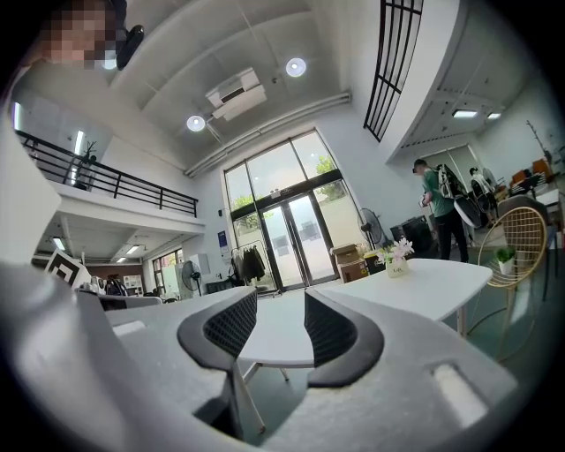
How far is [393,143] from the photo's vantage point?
207.9cm

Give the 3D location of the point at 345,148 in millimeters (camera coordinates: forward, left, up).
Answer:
(3017, -1726, 1953)

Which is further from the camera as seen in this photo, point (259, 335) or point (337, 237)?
point (337, 237)

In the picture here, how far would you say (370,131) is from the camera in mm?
2822

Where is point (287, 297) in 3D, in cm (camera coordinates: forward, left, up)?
(81.4, -5.3, -49.0)

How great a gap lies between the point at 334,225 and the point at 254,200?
234.0 centimetres

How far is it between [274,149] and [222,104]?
2046mm

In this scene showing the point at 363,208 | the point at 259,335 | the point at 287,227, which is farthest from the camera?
the point at 287,227

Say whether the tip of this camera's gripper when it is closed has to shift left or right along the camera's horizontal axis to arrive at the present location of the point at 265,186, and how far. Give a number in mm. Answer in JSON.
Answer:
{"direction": "left", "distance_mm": 417}

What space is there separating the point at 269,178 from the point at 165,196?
3246 mm

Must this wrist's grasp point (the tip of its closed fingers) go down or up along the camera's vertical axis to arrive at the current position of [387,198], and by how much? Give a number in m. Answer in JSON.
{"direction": "up", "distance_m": 0.638}

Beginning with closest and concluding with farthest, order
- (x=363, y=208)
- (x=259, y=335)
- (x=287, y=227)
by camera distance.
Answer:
1. (x=259, y=335)
2. (x=363, y=208)
3. (x=287, y=227)

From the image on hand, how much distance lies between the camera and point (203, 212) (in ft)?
13.615

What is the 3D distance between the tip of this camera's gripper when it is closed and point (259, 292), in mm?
3976

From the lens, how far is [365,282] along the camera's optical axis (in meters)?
0.633

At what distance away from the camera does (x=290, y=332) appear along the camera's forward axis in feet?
1.313

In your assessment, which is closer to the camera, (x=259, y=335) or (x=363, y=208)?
(x=259, y=335)

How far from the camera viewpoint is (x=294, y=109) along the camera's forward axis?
3.161 metres

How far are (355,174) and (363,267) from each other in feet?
7.014

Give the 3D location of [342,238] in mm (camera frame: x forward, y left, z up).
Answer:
(3062, -1522, -369)

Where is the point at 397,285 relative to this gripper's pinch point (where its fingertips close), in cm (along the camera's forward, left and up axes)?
(31.9, -50.6, -20.9)

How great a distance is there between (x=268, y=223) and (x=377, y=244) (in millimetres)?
2736

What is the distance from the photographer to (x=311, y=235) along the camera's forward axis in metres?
3.326

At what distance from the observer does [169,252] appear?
4.889 meters

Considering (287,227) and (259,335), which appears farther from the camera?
(287,227)

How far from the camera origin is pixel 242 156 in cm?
409.8

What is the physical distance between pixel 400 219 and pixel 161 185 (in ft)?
20.951
